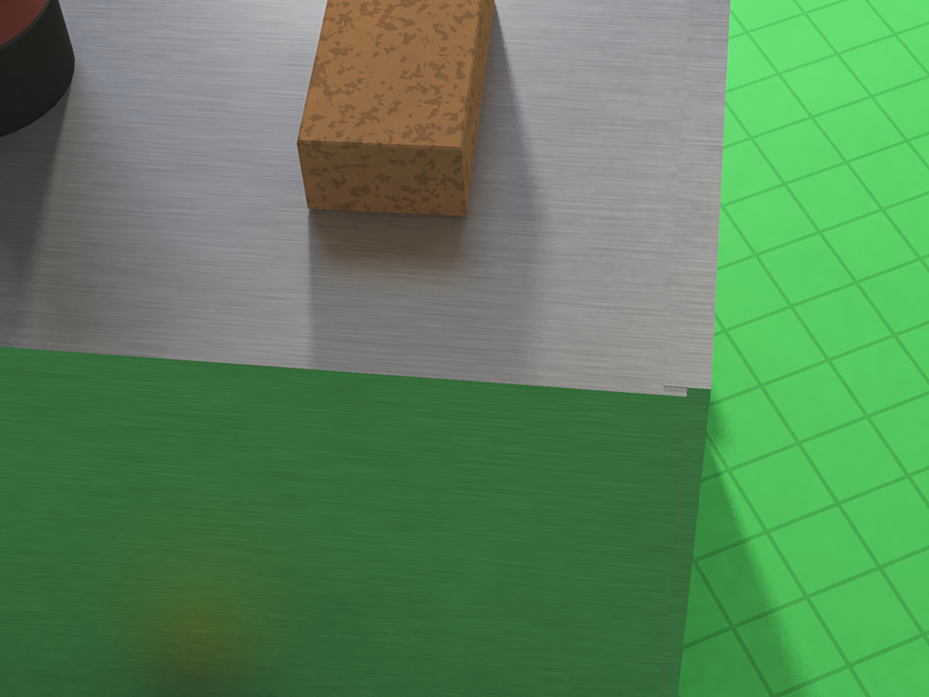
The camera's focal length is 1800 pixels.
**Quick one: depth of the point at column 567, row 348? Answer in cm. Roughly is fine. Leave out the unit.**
62

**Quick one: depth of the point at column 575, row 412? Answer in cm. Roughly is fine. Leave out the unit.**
62

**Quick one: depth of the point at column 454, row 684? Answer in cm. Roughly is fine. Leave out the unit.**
80

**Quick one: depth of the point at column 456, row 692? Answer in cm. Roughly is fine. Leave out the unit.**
80

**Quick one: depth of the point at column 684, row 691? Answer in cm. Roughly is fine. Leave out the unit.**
91

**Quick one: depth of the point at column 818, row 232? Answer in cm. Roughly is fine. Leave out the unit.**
109

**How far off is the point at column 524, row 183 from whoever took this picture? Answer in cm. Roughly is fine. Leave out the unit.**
67

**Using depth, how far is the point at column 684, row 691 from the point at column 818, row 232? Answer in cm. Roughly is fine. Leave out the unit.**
32

